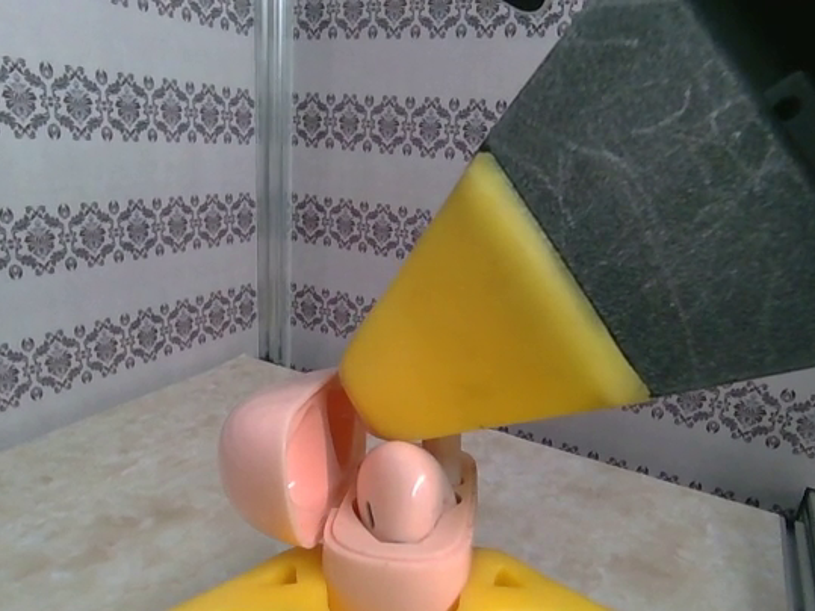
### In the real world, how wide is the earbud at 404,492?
0.013 m.

